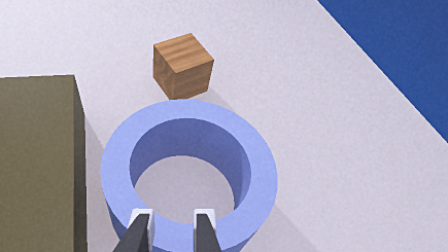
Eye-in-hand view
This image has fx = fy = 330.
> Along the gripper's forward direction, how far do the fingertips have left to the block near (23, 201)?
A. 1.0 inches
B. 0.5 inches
A
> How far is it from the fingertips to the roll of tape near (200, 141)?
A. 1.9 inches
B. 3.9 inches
B
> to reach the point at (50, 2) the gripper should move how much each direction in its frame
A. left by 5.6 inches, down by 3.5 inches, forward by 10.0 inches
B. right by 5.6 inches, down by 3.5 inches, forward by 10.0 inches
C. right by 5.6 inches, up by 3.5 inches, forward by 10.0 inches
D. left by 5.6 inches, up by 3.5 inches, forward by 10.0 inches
D
